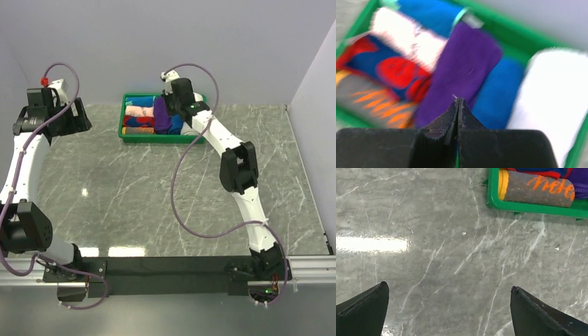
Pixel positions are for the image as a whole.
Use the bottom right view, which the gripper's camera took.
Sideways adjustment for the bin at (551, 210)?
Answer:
right by 14.4 centimeters
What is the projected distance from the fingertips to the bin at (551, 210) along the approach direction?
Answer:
21.0 centimeters
